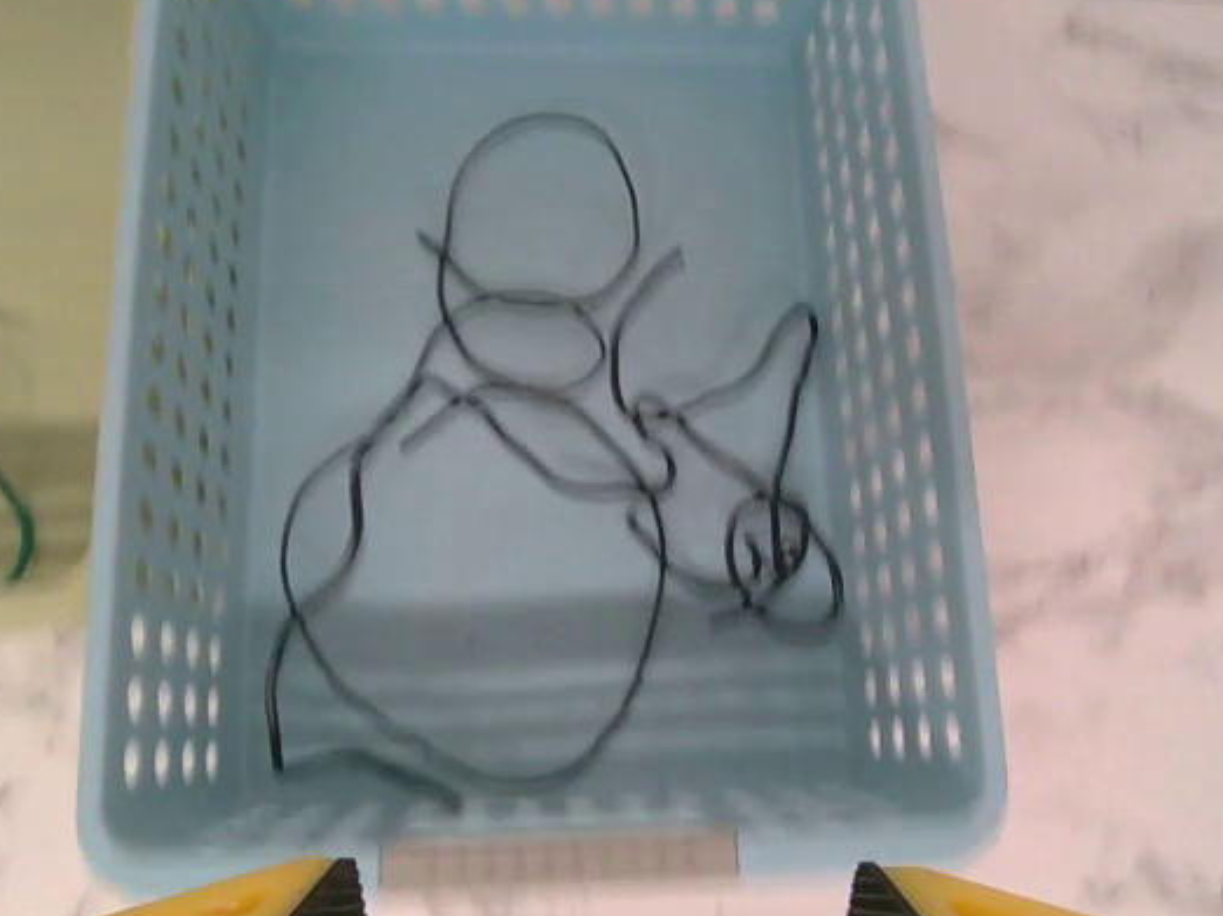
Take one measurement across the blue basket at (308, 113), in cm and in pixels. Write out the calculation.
True size: about 21.0 cm
Edge pixels: (104, 439), (968, 439)
Size in pixels = 968 - 104 = 864 px
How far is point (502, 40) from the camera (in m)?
0.323
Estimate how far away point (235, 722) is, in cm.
27.5
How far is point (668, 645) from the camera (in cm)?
29.7
